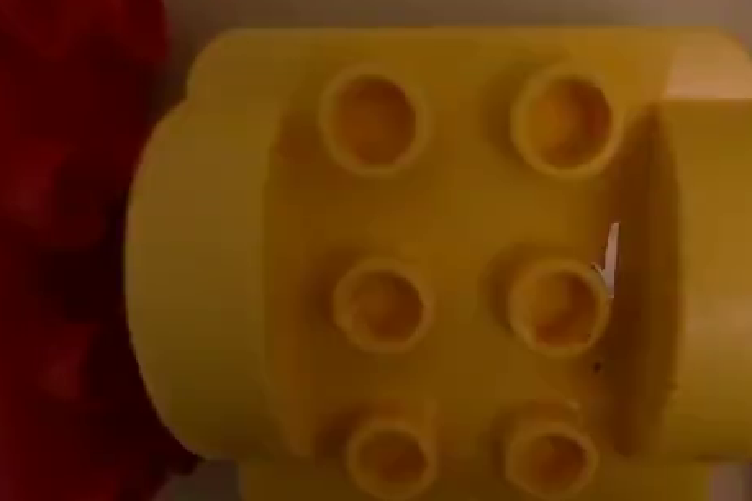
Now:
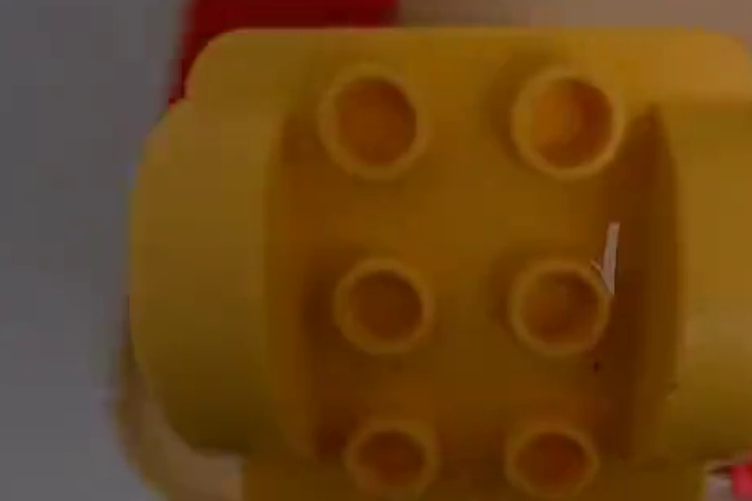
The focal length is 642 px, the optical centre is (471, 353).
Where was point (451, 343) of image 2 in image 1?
moved
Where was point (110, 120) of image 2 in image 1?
out of view
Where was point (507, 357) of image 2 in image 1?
moved
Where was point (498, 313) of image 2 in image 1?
moved
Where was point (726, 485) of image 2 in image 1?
out of view
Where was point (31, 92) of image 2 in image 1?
out of view
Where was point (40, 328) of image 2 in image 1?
out of view
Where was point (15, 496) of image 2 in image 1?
out of view
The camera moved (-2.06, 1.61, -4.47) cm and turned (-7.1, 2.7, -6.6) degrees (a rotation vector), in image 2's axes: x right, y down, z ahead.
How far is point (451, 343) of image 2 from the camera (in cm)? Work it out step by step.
Same point in image 1: it moved, so can't triangulate
Estimated depth ≈ 6.2 cm
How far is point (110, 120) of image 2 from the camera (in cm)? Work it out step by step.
Same point in image 1: out of view, so can't triangulate
Estimated depth ≈ 12.4 cm
